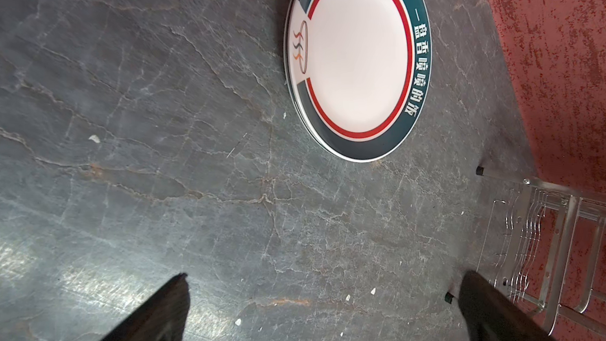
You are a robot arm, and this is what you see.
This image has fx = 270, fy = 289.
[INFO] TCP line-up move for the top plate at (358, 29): 35 mm to the right / 48 mm up.
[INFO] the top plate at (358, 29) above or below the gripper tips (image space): Above.
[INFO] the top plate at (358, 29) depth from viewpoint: 287 mm.
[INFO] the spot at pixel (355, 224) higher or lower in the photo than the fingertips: Higher.
